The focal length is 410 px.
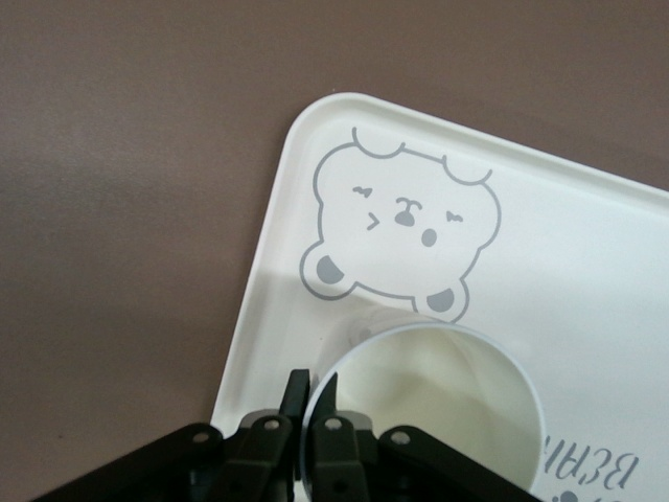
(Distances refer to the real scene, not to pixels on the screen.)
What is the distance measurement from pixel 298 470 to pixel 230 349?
0.293 ft

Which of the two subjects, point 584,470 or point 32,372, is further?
point 584,470

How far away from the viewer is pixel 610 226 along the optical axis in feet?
0.737

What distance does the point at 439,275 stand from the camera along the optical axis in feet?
0.714

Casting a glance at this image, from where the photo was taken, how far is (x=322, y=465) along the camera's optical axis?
9.3 cm

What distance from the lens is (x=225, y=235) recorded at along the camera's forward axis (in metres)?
0.210

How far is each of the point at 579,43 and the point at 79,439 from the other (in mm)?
342

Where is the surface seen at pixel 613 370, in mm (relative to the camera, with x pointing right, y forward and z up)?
(158, 231, -66)

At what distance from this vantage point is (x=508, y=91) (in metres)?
0.219

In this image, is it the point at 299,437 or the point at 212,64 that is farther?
the point at 212,64

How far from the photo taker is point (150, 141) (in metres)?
0.204

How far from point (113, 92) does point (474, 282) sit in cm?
21.1

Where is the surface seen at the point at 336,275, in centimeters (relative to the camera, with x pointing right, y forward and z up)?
(-0.1, 21.3, -1.0)

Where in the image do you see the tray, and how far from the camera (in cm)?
(585, 251), 22.4 cm

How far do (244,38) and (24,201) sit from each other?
13.7 cm

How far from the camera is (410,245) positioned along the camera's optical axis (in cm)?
21.5

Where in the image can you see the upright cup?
[429, 403]

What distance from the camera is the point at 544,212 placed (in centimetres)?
22.1

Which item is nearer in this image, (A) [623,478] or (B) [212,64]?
(B) [212,64]
